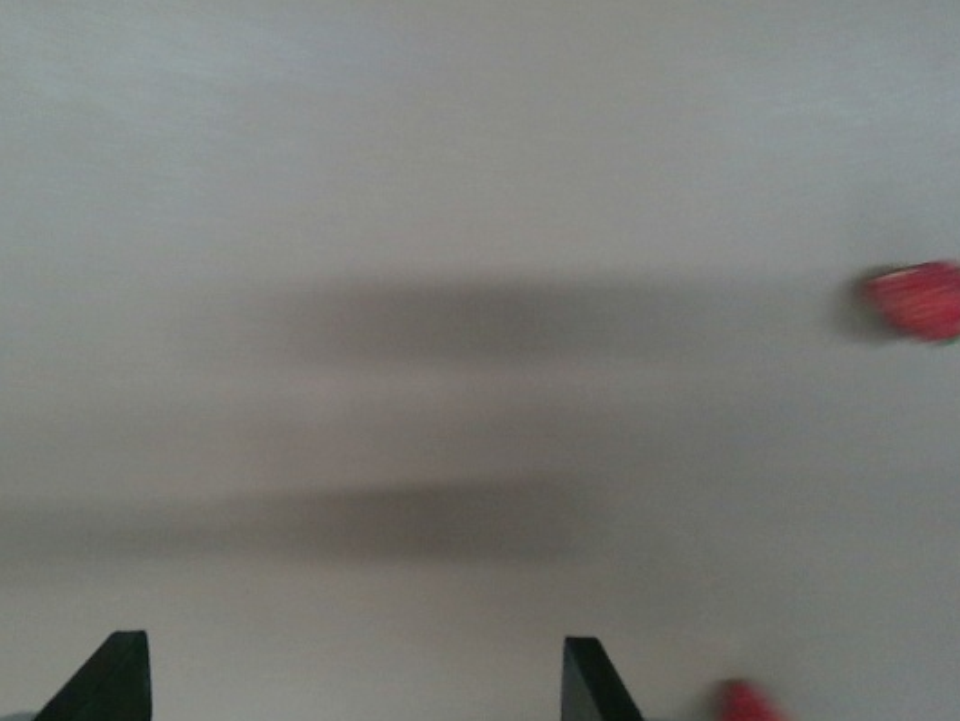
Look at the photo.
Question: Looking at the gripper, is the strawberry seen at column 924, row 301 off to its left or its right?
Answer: Right.

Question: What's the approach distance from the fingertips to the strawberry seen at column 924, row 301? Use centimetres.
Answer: About 10.0 cm.

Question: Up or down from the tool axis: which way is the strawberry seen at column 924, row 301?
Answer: Up.

